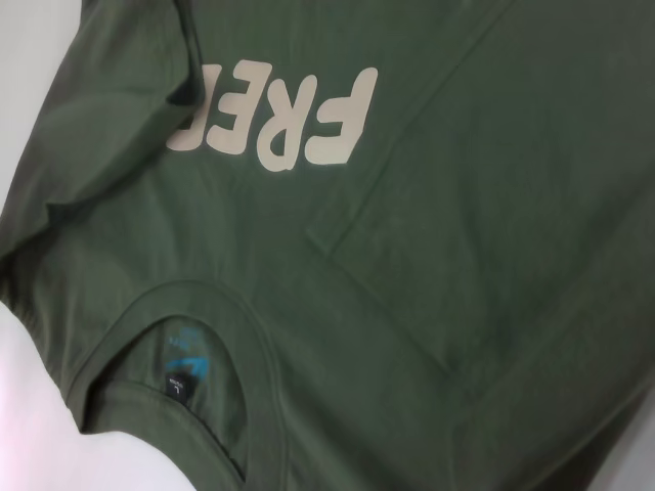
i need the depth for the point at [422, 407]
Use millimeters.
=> 237mm, roughly.
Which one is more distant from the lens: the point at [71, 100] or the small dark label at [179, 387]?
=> the point at [71, 100]
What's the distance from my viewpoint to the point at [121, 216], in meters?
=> Depth: 0.404m.
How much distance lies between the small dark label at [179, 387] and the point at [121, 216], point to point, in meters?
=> 0.131m or so.
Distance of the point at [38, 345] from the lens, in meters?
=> About 0.440m from the camera.
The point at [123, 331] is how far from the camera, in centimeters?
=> Looks like 37.5cm.
